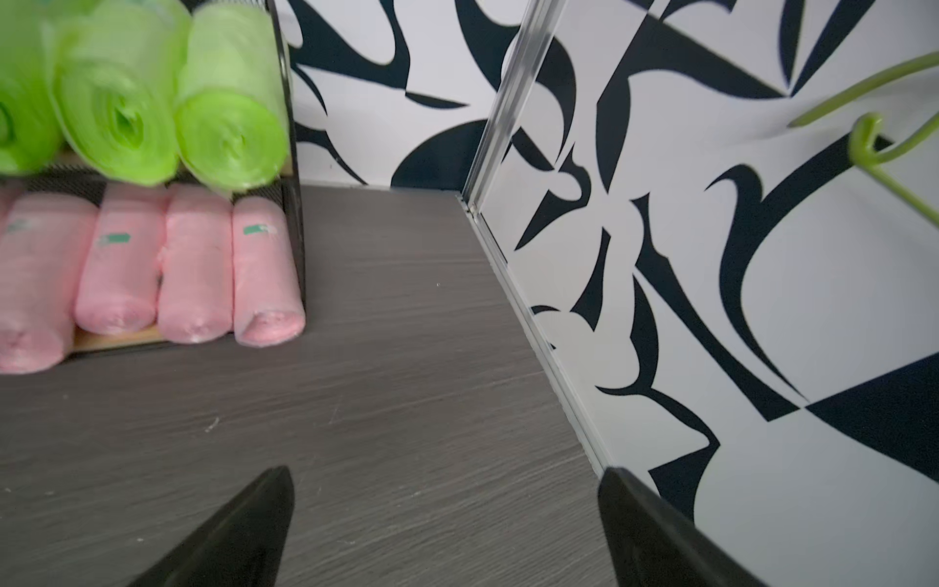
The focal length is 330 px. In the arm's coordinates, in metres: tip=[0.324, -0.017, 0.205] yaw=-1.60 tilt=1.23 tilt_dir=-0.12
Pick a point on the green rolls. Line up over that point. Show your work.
Green rolls: at (127, 127)
Going straight down, the gripper lands at: (385, 567)
Offset right in the picture ~ -0.159 m
Offset up in the picture ~ 0.128 m
Picture right, in the arm's axes = (cos(yaw), sin(yaw)) = (cos(-1.60), sin(-1.60)) = (-0.029, -1.000)
Picture up, in the arm's axes = (-sin(yaw), cos(yaw)) = (1.000, -0.029)
Move = offset right * picture right + offset up * picture up = -0.159 * (-0.029, -1.000) + 0.128 * (1.000, -0.029) = (0.133, 0.155) m
Goal = tip + move = (0.324, -0.017) + (0.133, 0.155) = (0.457, 0.138) m
Distance to move = sqrt(0.133**2 + 0.155**2) = 0.204 m
Lined up before the move (within 0.02 m)? 0.204 >= 0.02, so no
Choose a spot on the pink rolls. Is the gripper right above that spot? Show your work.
Pink rolls: at (193, 265)
Going straight down, the gripper lands at: (385, 567)
Offset right in the picture ~ -0.191 m
Offset up in the picture ~ 0.172 m
Picture right, in the arm's axes = (cos(yaw), sin(yaw)) = (cos(-1.60), sin(-1.60)) = (-0.029, -1.000)
Picture up, in the arm's axes = (-sin(yaw), cos(yaw)) = (1.000, -0.029)
Move = offset right * picture right + offset up * picture up = -0.191 * (-0.029, -1.000) + 0.172 * (1.000, -0.029) = (0.178, 0.186) m
Goal = tip + move = (0.324, -0.017) + (0.178, 0.186) = (0.502, 0.169) m
Distance to move = sqrt(0.178**2 + 0.186**2) = 0.257 m
Lined up (within 0.02 m)? 0.257 >= 0.02, so no
